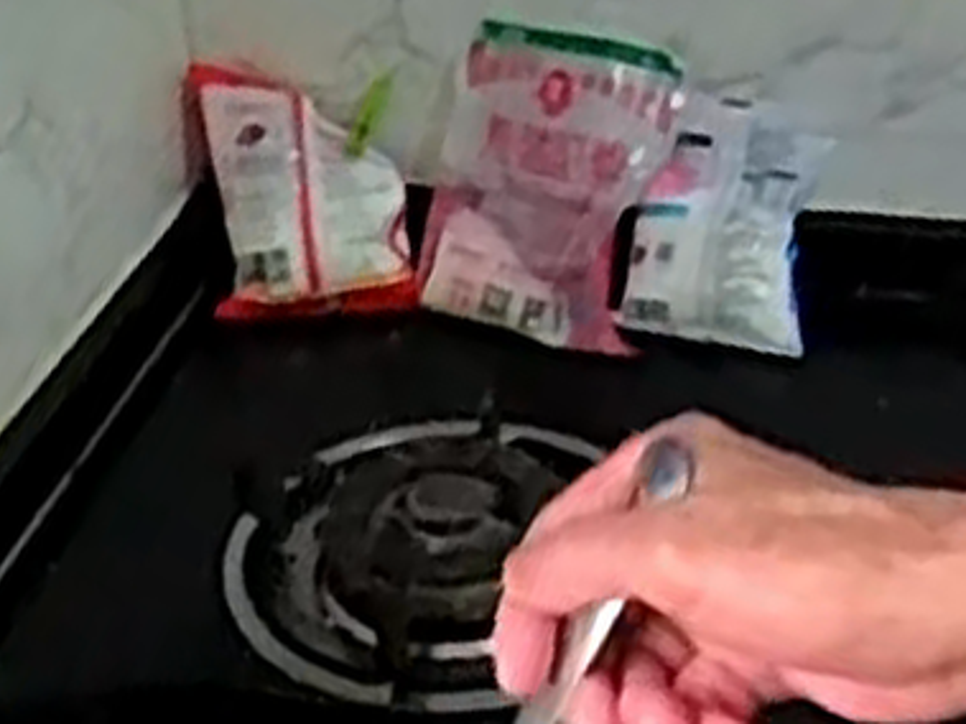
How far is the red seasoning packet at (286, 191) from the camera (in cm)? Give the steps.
Edge pixels: (252, 72), (252, 322)
True span: about 17.3 cm
Span in pixels = 322 - 72 = 250 px
Focal length: about 1880 px
Distance from the camera = focal length * true span / span in pixels = 1880 * 17.3 / 250 = 130.1 cm
